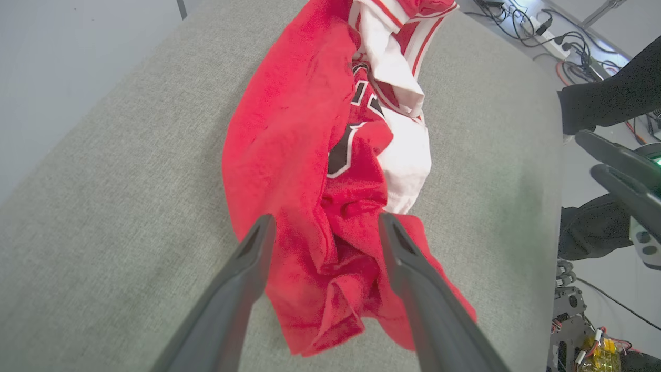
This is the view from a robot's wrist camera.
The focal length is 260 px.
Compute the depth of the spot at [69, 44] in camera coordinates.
27.2 centimetres

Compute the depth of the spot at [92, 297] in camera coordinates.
16.8 centimetres

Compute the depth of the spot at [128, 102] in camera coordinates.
22.3 centimetres

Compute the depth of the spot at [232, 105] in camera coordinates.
24.6 centimetres

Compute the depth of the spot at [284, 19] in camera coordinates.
29.8 centimetres

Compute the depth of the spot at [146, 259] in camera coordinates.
18.3 centimetres

